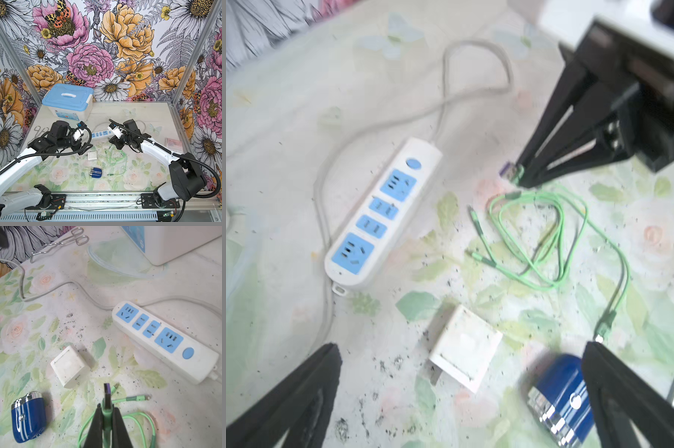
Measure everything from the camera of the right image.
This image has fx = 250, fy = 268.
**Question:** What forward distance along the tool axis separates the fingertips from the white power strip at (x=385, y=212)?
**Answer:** 20.1 cm

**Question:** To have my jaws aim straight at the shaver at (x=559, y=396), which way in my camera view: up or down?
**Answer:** down

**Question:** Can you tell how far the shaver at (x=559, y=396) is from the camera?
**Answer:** 23.0 cm

